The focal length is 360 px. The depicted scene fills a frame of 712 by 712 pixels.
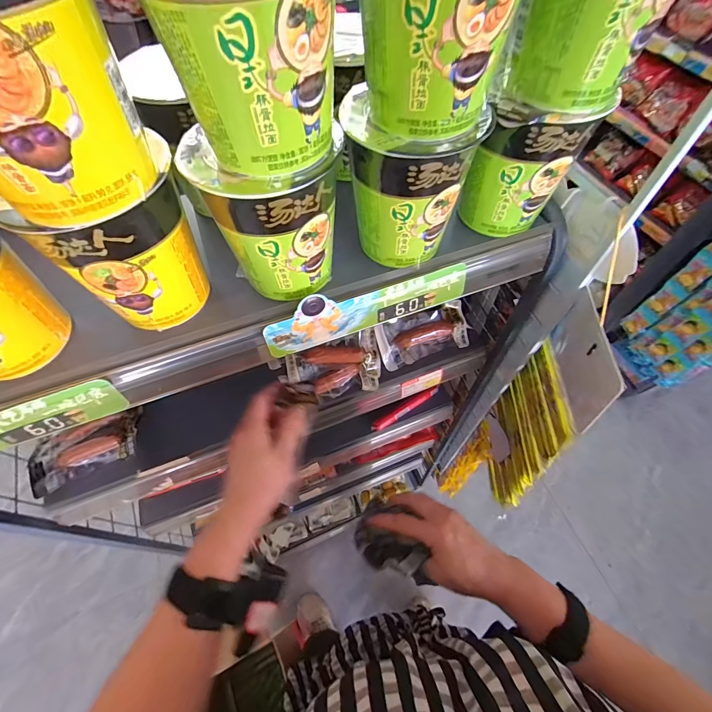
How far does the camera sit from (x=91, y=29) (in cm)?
15.0

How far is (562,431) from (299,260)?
0.382 meters

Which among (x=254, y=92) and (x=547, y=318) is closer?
(x=254, y=92)

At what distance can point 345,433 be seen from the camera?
0.885 metres

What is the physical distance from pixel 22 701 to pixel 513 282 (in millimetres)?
1879

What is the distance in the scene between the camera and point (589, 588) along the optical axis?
133.1 cm

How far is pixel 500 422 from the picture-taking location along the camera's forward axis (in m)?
0.697

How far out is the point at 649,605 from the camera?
130.3cm

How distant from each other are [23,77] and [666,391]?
2023 millimetres

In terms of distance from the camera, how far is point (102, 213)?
189 millimetres

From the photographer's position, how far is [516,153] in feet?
0.921

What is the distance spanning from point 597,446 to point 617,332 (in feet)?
1.497

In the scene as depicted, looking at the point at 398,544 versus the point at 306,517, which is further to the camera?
the point at 306,517

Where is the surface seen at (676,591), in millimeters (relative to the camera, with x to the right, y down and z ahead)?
(1156, 851, 1294)

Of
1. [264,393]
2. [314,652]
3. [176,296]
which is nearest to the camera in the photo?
[176,296]

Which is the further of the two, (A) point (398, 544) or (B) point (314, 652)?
(B) point (314, 652)

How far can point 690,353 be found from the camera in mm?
1208

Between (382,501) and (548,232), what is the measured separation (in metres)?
1.114

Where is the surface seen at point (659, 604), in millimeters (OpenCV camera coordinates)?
(1101, 902, 1299)

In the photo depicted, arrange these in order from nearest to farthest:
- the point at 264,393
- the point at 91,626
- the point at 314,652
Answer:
1. the point at 264,393
2. the point at 314,652
3. the point at 91,626

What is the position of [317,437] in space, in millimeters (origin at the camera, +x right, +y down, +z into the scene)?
(-96, 201, 882)

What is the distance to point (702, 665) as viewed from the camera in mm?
1242

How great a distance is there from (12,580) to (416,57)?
6.380 ft
